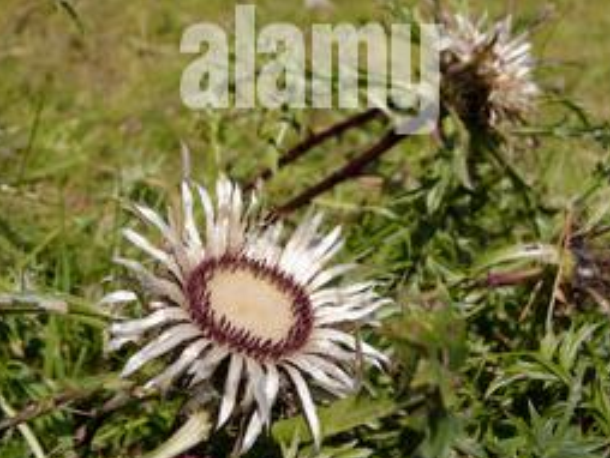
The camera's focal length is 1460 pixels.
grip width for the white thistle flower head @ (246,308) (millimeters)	81
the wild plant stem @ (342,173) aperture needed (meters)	0.005
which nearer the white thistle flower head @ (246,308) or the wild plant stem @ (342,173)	white thistle flower head
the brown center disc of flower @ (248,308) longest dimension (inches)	1.5
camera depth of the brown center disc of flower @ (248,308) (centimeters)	41.7
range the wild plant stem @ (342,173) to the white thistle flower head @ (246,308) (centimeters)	14.2
